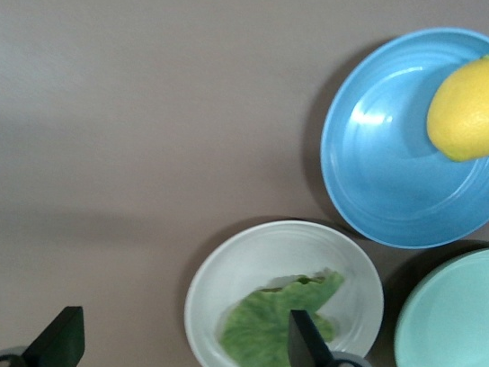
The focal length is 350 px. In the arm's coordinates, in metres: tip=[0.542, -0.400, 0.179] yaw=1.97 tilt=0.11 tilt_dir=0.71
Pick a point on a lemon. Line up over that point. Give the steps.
Lemon: pixel (460, 113)
Spot straight below the gripper: (191, 221)
Offset right in the picture ≈ 0.215 m
Offset up in the picture ≈ 0.098 m
Picture right, in the arm's axes = (cos(yaw), sin(yaw)) = (cos(1.97), sin(1.97)) = (-0.389, 0.921)
Picture up, in the arm's axes = (-sin(yaw), cos(yaw)) = (-0.921, -0.389)
Move = offset right · picture right + offset up · picture up = 0.215 · (-0.389, 0.921) + 0.098 · (-0.921, -0.389) = (-0.174, 0.160) m
Goal = tip + move = (0.542, -0.400) + (-0.174, 0.160) = (0.368, -0.240) m
Length of the move = √((-0.174)² + 0.160²) = 0.236 m
Lined up already (within 0.02 m)? 0.236 ≥ 0.02, so no
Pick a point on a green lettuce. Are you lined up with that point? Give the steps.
Green lettuce: pixel (254, 334)
Spot straight below the gripper: (191, 221)
Offset right in the picture ≈ 0.063 m
Offset up in the picture ≈ -0.122 m
Picture right, in the arm's axes = (cos(yaw), sin(yaw)) = (cos(1.97), sin(1.97)) = (-0.389, 0.921)
Picture up, in the arm's axes = (-sin(yaw), cos(yaw)) = (-0.921, -0.389)
Move = offset right · picture right + offset up · picture up = 0.063 · (-0.389, 0.921) + (-0.122) · (-0.921, -0.389) = (0.088, 0.105) m
Goal = tip + move = (0.542, -0.400) + (0.088, 0.105) = (0.630, -0.295) m
Length of the move = √(0.088² + 0.105²) = 0.137 m
Lined up (within 0.02 m)? 0.137 ≥ 0.02, so no
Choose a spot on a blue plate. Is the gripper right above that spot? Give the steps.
Blue plate: pixel (396, 190)
Spot straight below the gripper: (191, 221)
Offset right in the picture ≈ 0.200 m
Offset up in the picture ≈ 0.027 m
Picture right, in the arm's axes = (cos(yaw), sin(yaw)) = (cos(1.97), sin(1.97)) = (-0.389, 0.921)
Picture up, in the arm's axes = (-sin(yaw), cos(yaw)) = (-0.921, -0.389)
Move = offset right · picture right + offset up · picture up = 0.200 · (-0.389, 0.921) + 0.027 · (-0.921, -0.389) = (-0.103, 0.174) m
Goal = tip + move = (0.542, -0.400) + (-0.103, 0.174) = (0.439, -0.226) m
Length of the move = √((-0.103)² + 0.174²) = 0.202 m
Lined up (within 0.02 m)? 0.202 ≥ 0.02, so no
